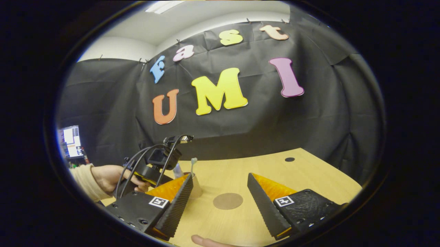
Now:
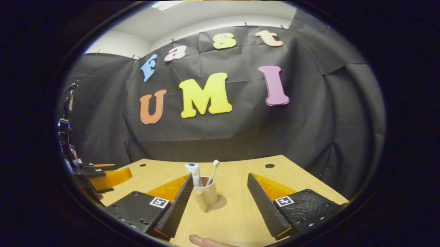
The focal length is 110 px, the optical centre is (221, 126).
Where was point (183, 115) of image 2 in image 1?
[198, 112]
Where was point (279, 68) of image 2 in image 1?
[289, 60]
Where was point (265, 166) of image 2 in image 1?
[285, 160]
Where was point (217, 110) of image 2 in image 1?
[233, 105]
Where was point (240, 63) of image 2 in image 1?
[250, 58]
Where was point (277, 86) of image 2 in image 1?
[290, 78]
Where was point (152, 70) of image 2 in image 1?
[161, 71]
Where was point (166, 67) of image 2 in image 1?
[176, 66]
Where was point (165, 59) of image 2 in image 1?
[173, 59]
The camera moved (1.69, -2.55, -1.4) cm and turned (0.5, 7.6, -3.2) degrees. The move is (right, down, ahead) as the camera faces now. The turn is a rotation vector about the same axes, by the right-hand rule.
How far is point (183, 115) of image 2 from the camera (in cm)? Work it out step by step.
Match in image 1: (198, 112)
Lens distortion: small
Corrected for the turn = (198, 112) rotated by (-0.5, -7.6, 3.2) degrees = (183, 111)
Disparity in y = 111 - 115 = -4 px, too small to triangulate
Depth: about 73.6 cm
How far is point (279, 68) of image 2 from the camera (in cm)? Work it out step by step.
Match in image 1: (289, 60)
Lens distortion: too large to triangulate
Depth: about 55.9 cm
